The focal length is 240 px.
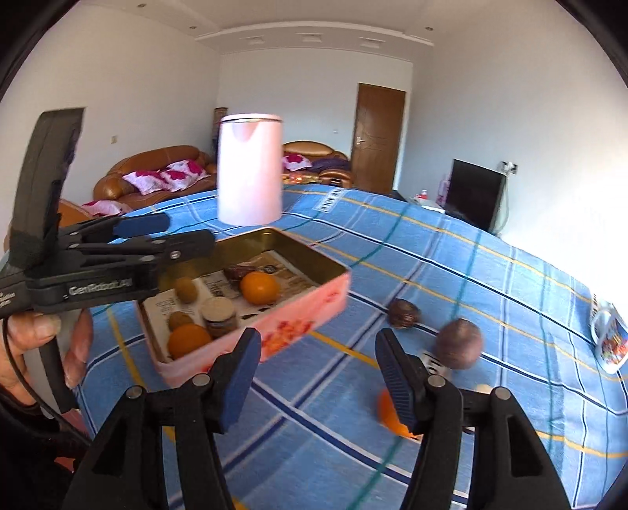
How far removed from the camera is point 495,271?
1.067 feet

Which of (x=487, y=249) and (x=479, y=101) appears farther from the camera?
(x=479, y=101)

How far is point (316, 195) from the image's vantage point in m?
0.523

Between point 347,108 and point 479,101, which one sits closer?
point 479,101

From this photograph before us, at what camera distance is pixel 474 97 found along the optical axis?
1.450 metres

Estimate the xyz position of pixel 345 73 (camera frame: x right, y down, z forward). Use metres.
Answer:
(0.489, -3.431, 3.146)

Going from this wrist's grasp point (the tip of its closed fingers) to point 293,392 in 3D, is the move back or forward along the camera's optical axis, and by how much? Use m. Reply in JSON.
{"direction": "forward", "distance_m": 0.038}

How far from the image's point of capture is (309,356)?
7.92 inches

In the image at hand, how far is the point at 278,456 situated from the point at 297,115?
4485 millimetres

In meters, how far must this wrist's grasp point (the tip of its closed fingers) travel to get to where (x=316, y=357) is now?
0.081

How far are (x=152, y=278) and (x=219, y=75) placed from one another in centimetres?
507.8

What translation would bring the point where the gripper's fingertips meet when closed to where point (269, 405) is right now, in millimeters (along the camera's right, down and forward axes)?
(-37, 63, 27)

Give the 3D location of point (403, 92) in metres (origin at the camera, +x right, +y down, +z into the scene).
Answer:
(1.554, -3.189, 3.257)

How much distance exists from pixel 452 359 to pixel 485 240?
294 millimetres

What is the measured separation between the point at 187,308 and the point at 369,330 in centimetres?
19.4

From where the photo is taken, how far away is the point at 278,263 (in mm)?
322

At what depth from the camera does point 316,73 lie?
3169 millimetres

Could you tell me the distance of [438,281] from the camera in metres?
0.325

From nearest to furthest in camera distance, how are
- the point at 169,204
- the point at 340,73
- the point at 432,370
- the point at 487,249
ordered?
1. the point at 432,370
2. the point at 487,249
3. the point at 169,204
4. the point at 340,73

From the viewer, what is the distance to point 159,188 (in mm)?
1852

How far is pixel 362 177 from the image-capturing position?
4.178 metres

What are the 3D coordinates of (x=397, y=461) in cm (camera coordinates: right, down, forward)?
(5.5, 13.1, 11.9)

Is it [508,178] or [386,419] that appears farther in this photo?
[508,178]

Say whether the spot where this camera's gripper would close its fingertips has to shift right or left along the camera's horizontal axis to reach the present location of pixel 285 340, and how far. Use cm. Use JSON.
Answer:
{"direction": "left", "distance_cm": 2.9}

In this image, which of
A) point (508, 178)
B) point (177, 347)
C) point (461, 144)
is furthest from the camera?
point (461, 144)

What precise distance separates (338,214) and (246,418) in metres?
0.408

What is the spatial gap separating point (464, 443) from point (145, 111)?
146.79 inches
